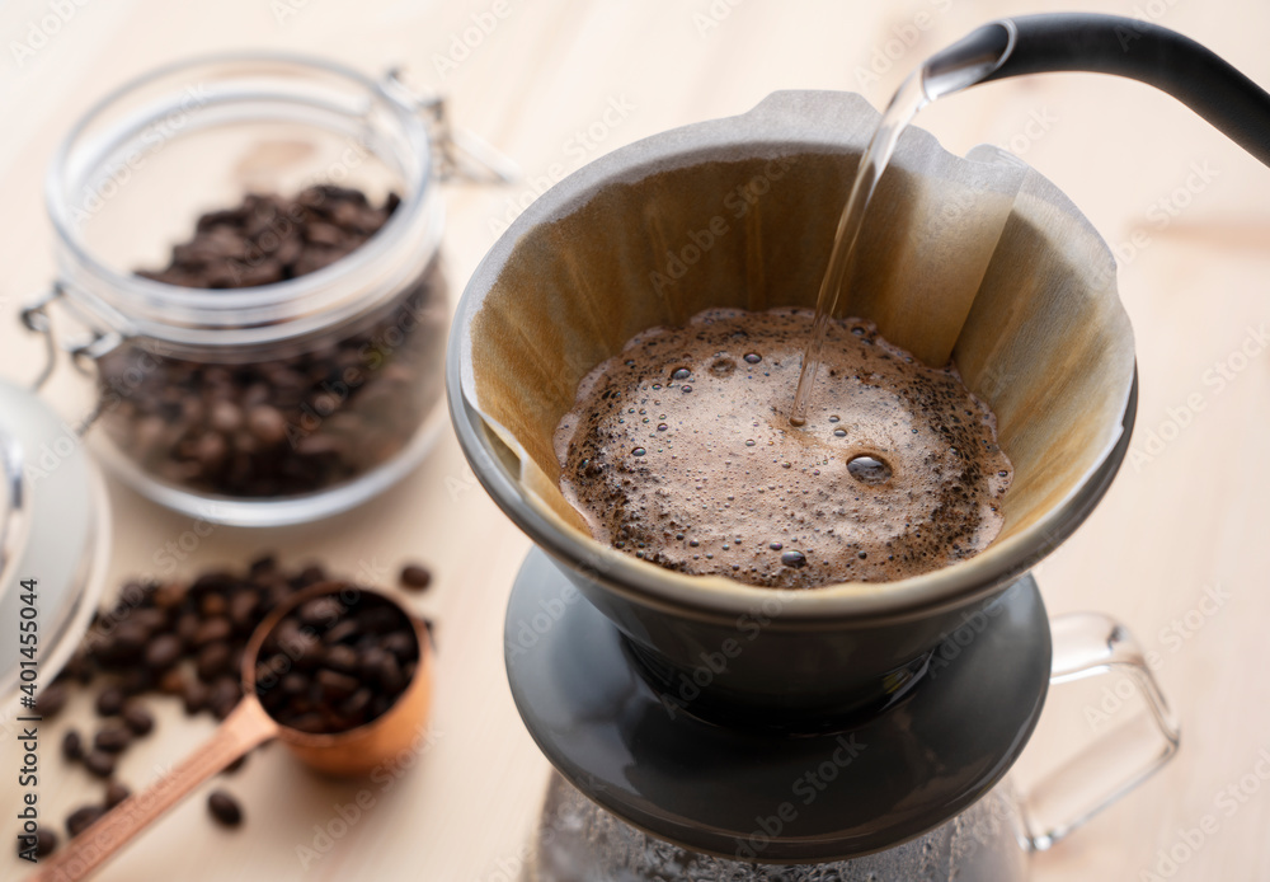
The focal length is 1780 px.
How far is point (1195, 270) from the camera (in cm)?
46.5
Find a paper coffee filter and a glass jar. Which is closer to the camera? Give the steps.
Paper coffee filter: at (775, 251), depth ≈ 30.4 cm
Glass jar: at (259, 346), depth ≈ 42.3 cm
Comparison: 30.4 < 42.3
Closer to the camera: paper coffee filter
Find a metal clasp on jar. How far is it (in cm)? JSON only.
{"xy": [452, 139], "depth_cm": 47.4}
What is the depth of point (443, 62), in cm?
51.0
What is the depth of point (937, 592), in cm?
25.3
